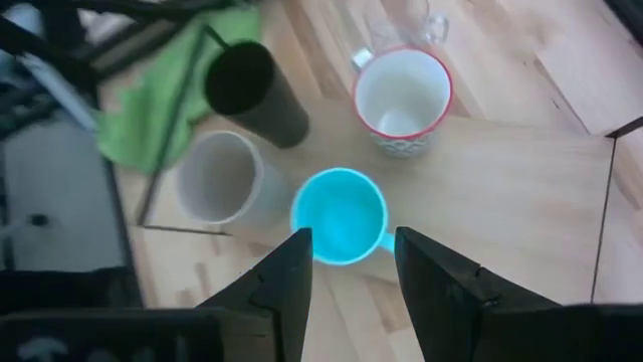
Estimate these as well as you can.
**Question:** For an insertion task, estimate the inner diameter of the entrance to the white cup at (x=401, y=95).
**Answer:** 8 centimeters

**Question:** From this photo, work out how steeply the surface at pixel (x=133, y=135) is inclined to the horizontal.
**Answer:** 75 deg

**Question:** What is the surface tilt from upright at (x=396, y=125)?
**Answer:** 86 deg

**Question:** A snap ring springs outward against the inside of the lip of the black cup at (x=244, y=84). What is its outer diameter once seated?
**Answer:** 7 centimeters

